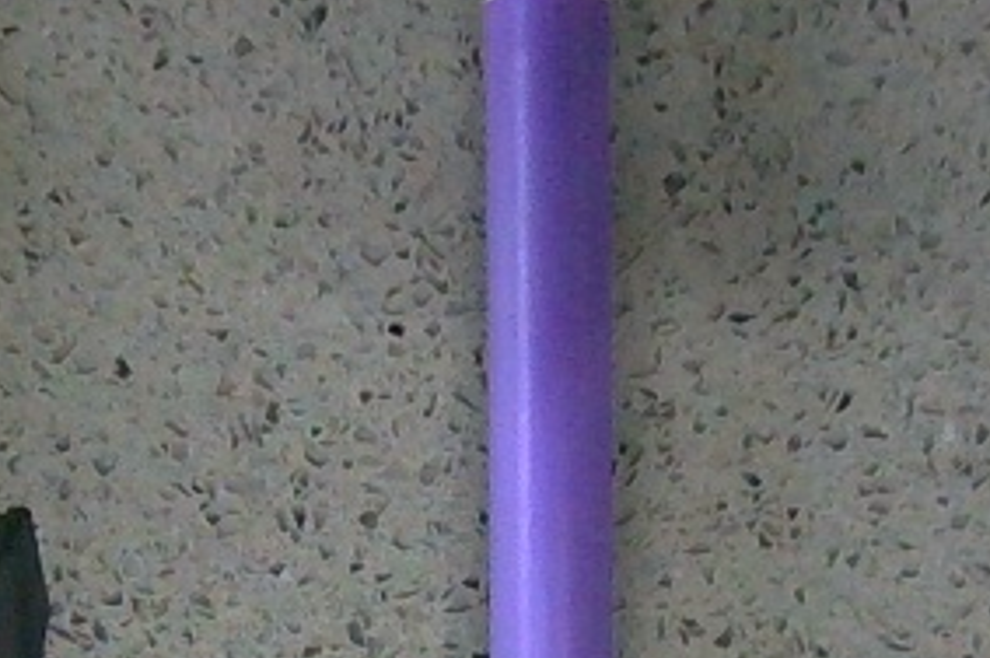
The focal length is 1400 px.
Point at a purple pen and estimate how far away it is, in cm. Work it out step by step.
Pixel: (550, 281)
Endpoints: (492, 502), (611, 501)
Span in pixels = √((611 − 492)² + (502 − 501)²) = 119 px
Actual span ≈ 1.5 cm
Distance = focal length × actual span / span in pixels = 1400 × 1.5 / 119 = 17.6 cm
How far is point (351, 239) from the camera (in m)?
0.182
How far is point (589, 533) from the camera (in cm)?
17.1
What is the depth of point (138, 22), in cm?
18.4
